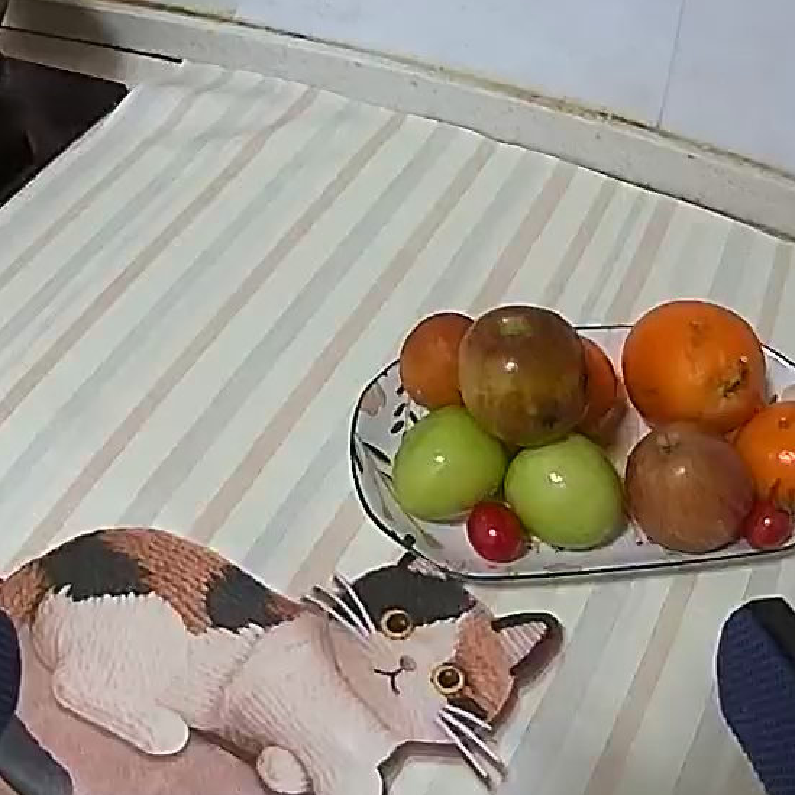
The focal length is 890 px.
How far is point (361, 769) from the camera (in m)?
0.379
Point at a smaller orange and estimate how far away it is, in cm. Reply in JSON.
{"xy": [788, 448], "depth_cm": 42.3}
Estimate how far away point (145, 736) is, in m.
0.390
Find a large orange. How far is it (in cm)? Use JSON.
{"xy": [691, 355], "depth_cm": 43.4}
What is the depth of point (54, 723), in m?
0.393
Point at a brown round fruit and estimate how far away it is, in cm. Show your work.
Location: (522, 355)
Edge pixels: (522, 306), (522, 446)
Size in the image = 446 - 306 = 140 px
Actual size ≈ 6.6 cm
Depth = focal length × actual size / size in the image = 890 × 6.6 / 140 = 42.0 cm
